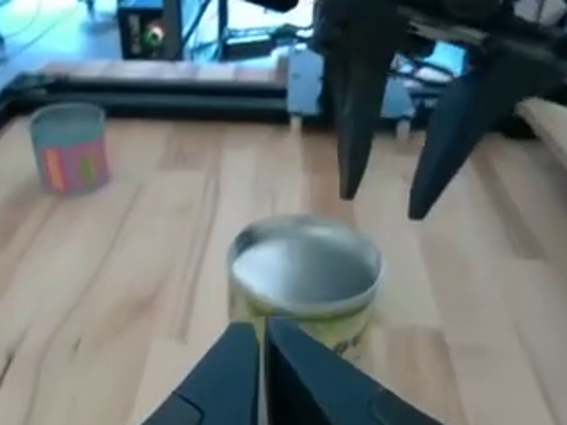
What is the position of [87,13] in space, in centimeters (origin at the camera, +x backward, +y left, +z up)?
(-386.2, 134.2, 136.3)

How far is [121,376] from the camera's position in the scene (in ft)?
1.041

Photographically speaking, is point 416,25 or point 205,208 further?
point 205,208

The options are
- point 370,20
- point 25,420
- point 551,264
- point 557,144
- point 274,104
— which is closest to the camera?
point 370,20

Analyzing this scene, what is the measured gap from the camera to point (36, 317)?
351mm

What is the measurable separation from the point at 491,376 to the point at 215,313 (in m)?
0.165

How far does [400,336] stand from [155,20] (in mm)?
2405

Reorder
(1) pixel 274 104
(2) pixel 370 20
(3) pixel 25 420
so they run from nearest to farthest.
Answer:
(2) pixel 370 20 < (3) pixel 25 420 < (1) pixel 274 104

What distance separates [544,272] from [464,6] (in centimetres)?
24.4

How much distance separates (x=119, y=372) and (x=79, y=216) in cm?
17.7

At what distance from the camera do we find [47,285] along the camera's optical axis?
0.379 meters

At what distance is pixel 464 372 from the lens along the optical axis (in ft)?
1.119

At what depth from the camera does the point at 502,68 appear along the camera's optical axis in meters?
0.252

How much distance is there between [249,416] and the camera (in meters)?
0.067

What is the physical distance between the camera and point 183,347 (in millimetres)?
341

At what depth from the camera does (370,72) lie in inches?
9.76

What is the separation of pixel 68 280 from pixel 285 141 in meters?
0.277

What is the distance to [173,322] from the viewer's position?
0.358 m

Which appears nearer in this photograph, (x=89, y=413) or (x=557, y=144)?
(x=89, y=413)

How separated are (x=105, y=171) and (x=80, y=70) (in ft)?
0.945

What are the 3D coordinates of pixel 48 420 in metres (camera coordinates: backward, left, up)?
(-0.287, 0.125, -0.111)

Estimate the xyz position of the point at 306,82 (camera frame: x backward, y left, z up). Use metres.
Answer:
(-0.647, -0.022, 0.141)

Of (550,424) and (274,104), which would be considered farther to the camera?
(274,104)
